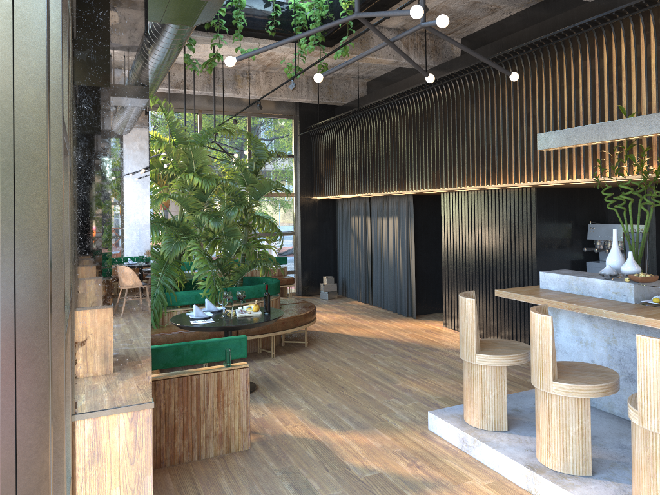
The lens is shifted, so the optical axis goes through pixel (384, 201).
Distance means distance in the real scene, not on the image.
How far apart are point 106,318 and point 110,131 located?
0.98 metres

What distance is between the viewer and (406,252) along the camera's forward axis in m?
9.45

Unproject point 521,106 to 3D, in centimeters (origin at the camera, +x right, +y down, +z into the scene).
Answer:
(151, -106, 633)

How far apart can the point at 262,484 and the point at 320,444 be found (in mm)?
698

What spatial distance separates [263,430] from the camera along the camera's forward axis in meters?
4.67

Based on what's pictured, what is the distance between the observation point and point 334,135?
10969 mm

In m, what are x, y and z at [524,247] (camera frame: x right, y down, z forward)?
(1.72, 0.56, 7.03)

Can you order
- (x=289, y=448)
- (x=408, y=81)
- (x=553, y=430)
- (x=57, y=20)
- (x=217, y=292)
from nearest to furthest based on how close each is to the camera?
(x=57, y=20), (x=553, y=430), (x=289, y=448), (x=217, y=292), (x=408, y=81)

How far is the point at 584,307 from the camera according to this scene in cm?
425

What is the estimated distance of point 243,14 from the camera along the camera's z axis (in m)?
7.02

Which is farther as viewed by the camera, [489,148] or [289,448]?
[489,148]

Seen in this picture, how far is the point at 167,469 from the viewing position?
157 inches

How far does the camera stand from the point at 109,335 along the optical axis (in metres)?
2.99

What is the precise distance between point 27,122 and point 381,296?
9.47m

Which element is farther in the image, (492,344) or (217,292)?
(217,292)

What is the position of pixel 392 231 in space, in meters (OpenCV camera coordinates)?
(0.13, 0.52, 9.94)

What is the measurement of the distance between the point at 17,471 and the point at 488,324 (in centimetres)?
697

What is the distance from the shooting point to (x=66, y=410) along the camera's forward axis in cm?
283

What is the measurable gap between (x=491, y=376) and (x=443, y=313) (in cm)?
441

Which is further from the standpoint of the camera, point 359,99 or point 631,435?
point 359,99

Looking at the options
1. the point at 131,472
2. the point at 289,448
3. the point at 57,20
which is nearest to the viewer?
the point at 57,20

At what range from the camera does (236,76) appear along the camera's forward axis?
1068 centimetres

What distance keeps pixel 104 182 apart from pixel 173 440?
6.87ft
